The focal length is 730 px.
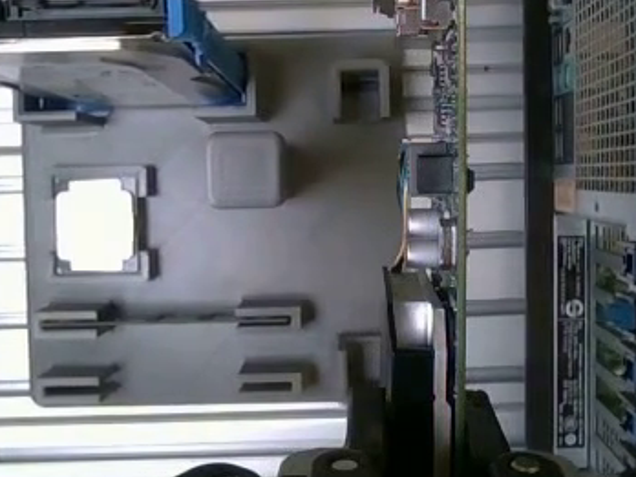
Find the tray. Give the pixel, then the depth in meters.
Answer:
(201, 275), 0.417 meters

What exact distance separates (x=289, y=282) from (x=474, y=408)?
271mm

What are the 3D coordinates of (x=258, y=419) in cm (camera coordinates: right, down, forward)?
(-3.4, 10.4, 43.0)

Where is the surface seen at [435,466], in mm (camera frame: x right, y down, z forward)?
(24, 45, 146)

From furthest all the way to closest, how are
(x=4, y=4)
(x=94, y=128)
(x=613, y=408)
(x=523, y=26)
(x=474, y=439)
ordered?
(x=94, y=128) > (x=523, y=26) > (x=613, y=408) > (x=4, y=4) > (x=474, y=439)

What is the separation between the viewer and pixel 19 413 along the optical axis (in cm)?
43.8

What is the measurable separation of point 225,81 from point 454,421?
23.4cm

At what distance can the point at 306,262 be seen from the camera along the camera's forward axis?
1.357 feet

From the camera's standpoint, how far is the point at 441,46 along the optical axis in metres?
0.165

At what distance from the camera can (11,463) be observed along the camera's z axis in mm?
442

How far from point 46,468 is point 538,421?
0.936 ft

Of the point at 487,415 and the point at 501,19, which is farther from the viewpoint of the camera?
the point at 501,19

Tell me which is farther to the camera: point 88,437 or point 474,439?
point 88,437

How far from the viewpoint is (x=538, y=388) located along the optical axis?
0.400m

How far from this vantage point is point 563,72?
0.361 meters

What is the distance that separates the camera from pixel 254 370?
404 mm

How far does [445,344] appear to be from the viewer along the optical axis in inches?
5.66

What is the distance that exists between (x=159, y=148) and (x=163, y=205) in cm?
3.2
